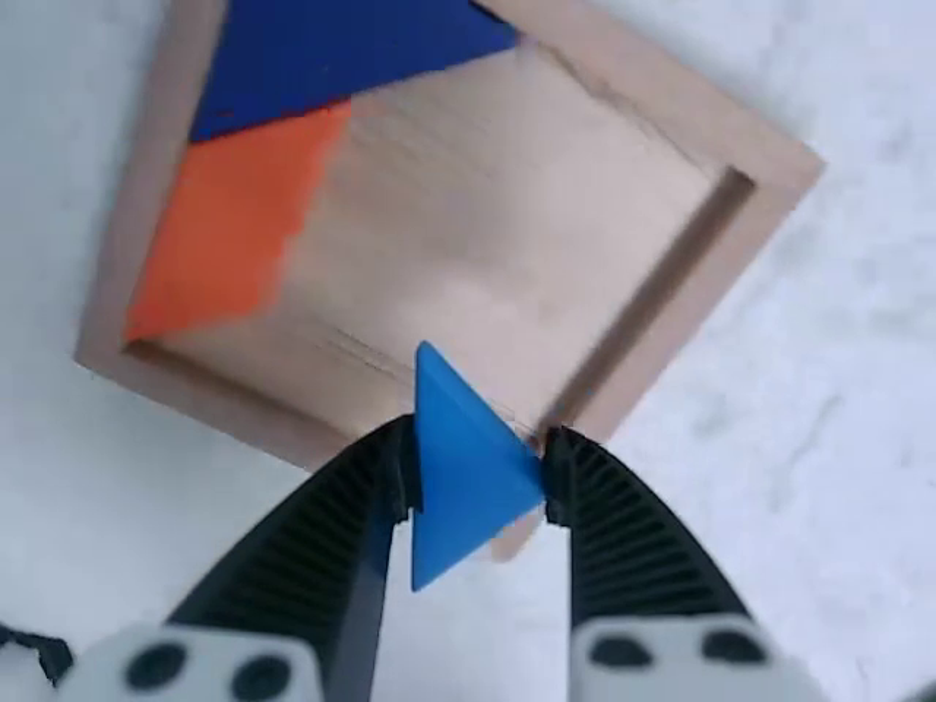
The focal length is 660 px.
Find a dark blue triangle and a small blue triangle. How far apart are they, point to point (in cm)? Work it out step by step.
Dark blue triangle: at (290, 57), depth ≈ 12.9 cm
Small blue triangle: at (483, 483), depth ≈ 12.0 cm
Gap across the image ≈ 8.9 cm
Depth gap = 12.9 − 12.0 = 0.9 cm
Distance = √(gap across the image² + depth gap²) = √(8.9² + 0.9²) = 8.9 cm
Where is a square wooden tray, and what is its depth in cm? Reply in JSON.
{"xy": [541, 208], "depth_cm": 14.3}
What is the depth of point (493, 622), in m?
0.204
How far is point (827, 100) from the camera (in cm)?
13.1
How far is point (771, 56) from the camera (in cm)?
12.9
